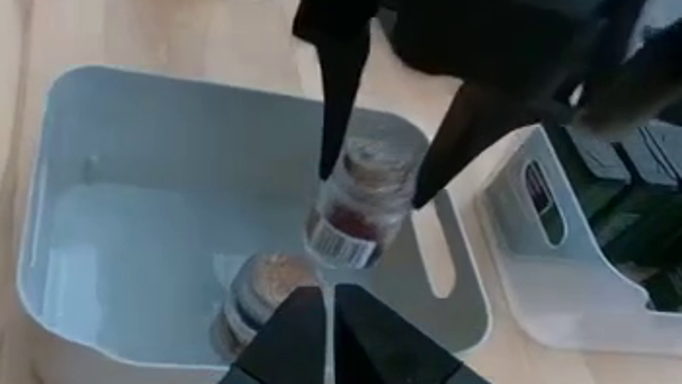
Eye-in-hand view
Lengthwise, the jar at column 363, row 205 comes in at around 63 mm.
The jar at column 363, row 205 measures 39 mm across.
